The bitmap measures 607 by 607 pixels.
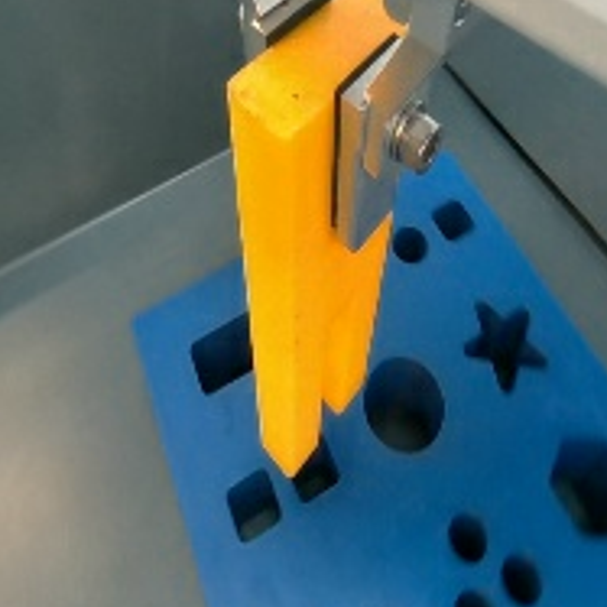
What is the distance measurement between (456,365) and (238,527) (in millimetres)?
139

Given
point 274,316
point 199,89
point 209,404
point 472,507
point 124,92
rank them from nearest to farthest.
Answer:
point 274,316
point 472,507
point 209,404
point 124,92
point 199,89

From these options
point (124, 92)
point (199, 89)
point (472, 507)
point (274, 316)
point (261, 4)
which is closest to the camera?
point (261, 4)

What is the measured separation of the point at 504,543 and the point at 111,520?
219 millimetres

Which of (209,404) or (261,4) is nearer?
(261,4)

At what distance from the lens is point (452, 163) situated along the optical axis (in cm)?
34.7

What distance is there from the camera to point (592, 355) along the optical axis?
28.2 cm

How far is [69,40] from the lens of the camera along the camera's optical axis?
1.115ft

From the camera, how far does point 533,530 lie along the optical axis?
0.244 meters

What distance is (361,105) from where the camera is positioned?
11.1 centimetres

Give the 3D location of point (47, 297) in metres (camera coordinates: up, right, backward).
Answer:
(0.004, -0.190, -0.371)

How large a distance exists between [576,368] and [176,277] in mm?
266

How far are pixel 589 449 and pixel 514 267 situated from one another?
87 mm

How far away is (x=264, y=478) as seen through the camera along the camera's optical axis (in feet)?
0.877

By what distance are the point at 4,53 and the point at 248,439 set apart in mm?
250

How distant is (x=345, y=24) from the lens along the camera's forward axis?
12.5cm

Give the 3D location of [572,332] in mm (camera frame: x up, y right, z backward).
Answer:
(-12, 154, -289)

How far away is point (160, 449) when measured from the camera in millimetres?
319

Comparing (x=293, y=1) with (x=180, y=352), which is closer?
(x=293, y=1)

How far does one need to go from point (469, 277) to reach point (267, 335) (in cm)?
18.0

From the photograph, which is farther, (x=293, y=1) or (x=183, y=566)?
(x=183, y=566)

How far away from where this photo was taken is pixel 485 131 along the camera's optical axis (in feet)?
1.413

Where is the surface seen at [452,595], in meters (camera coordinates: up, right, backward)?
(-0.100, 0.068, -0.233)
